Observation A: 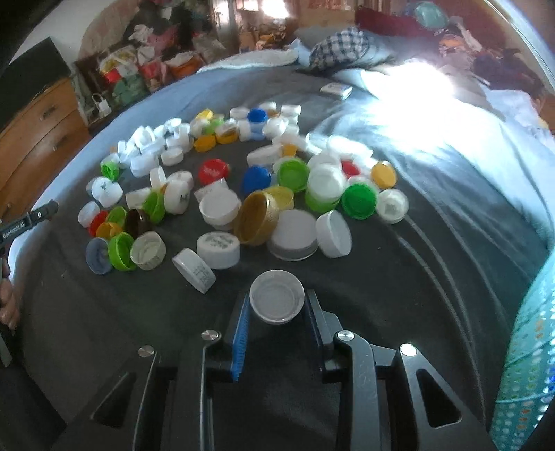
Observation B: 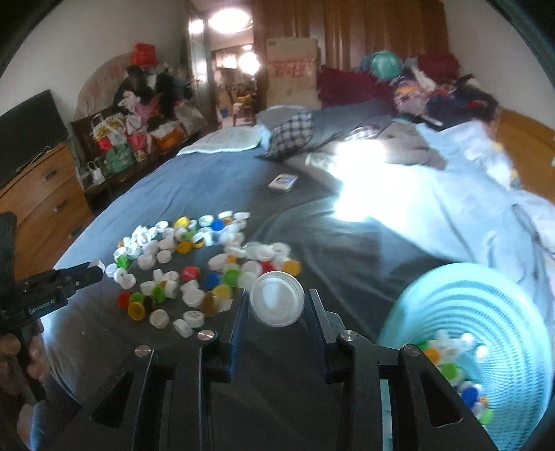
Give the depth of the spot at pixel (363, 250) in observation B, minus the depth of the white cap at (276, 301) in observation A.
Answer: 0.296 metres
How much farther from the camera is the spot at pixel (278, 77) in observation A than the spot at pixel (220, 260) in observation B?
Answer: 0.106 metres
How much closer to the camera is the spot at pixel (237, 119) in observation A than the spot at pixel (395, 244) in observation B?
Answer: 0.145 metres
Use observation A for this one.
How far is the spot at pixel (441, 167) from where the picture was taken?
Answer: about 0.231 metres
